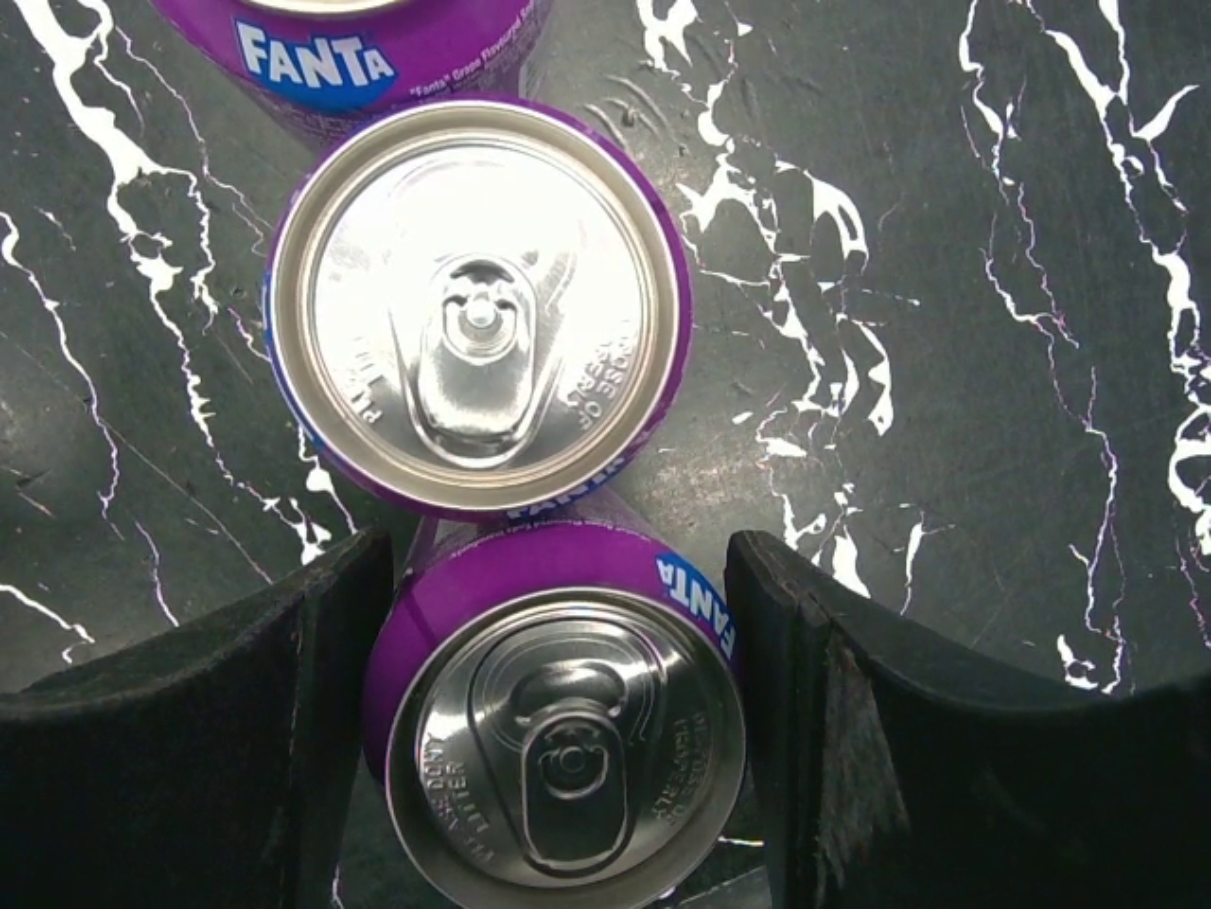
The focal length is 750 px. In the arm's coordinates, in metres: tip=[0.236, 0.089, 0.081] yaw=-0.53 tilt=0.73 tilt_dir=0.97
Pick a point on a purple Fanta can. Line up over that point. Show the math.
Purple Fanta can: at (326, 65)
Spot straight below the gripper: (566, 545)
Gap right in the image ≈ -0.034 m
Gap up in the image ≈ 0.076 m
Image right, in the arm's axes = (cos(yaw), sin(yaw)) = (cos(-0.53), sin(-0.53)) = (0.863, -0.506)
Image up, in the arm's axes = (-sin(yaw), cos(yaw)) = (0.506, 0.863)
Move = gap right * image right + gap up * image up = -0.034 * (0.863, -0.506) + 0.076 * (0.506, 0.863) = (0.009, 0.083) m
Goal = tip + move = (0.236, 0.089) + (0.009, 0.083) = (0.245, 0.172) m
Distance to move = sqrt(0.009^2 + 0.083^2) = 0.083 m
Already lined up (within 0.02 m)? 0.083 >= 0.02, so no
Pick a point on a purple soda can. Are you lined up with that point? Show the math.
Purple soda can: at (481, 320)
Spot straight below the gripper: (566, 545)
Gap right in the image ≈ -0.014 m
Gap up in the image ≈ 0.043 m
Image right, in the arm's axes = (cos(yaw), sin(yaw)) = (cos(-0.53), sin(-0.53)) = (0.863, -0.506)
Image up, in the arm's axes = (-sin(yaw), cos(yaw)) = (0.506, 0.863)
Move = gap right * image right + gap up * image up = -0.014 * (0.863, -0.506) + 0.043 * (0.506, 0.863) = (0.010, 0.044) m
Goal = tip + move = (0.236, 0.089) + (0.010, 0.044) = (0.246, 0.133) m
Distance to move = sqrt(0.010^2 + 0.044^2) = 0.045 m
Lined up (within 0.02 m)? 0.045 >= 0.02, so no
